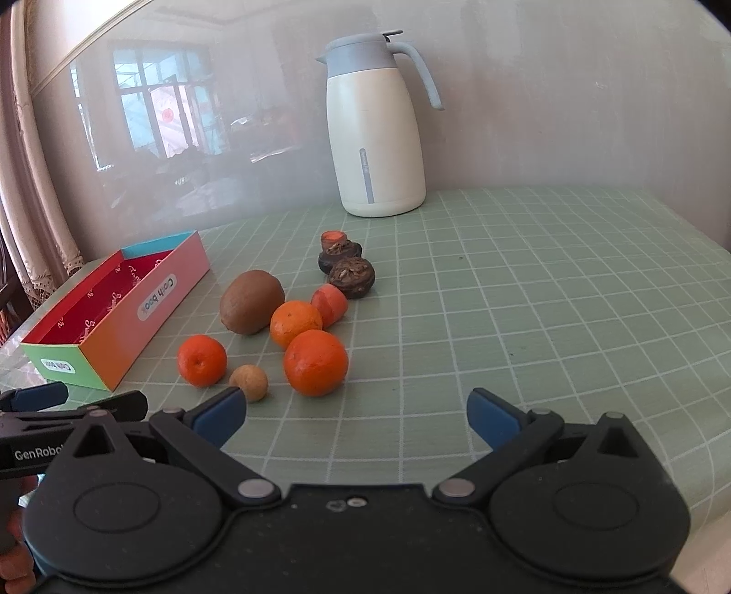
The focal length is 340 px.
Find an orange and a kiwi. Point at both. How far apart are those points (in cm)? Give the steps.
Orange: at (315, 359), depth ≈ 19.6 cm
Kiwi: at (250, 302), depth ≈ 26.4 cm
Offset in the image plane ≈ 7.2 cm
Depth offset = 26.4 − 19.6 = 6.8 cm
Distance = √(offset in the image plane² + depth offset²) = √(7.2² + 6.8²) = 9.9 cm
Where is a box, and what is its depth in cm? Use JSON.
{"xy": [90, 339], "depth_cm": 22.6}
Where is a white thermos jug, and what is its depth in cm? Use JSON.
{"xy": [371, 120], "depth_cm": 38.5}
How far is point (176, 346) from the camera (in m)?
0.291
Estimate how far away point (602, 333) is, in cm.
20.5
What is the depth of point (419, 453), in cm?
16.6
